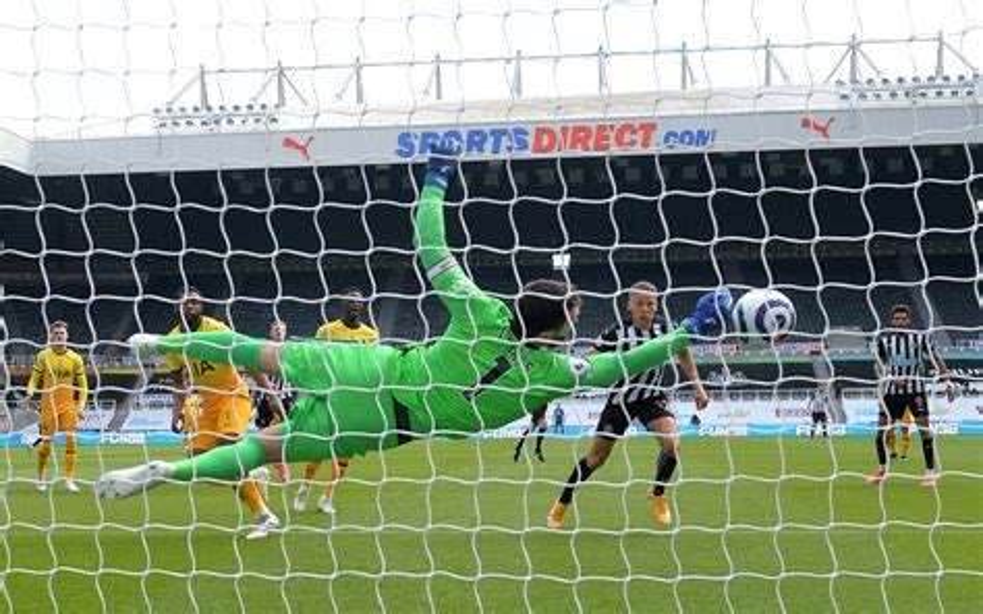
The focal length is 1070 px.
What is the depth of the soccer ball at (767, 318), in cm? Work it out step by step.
Edges: (732, 315), (796, 315)
Real size ≈ 25.2 cm
Size in pixels = 796 - 732 = 64 px
Distance = focal length * real size / size in pixels = 1070 * 25.2 / 64 = 421.3 cm
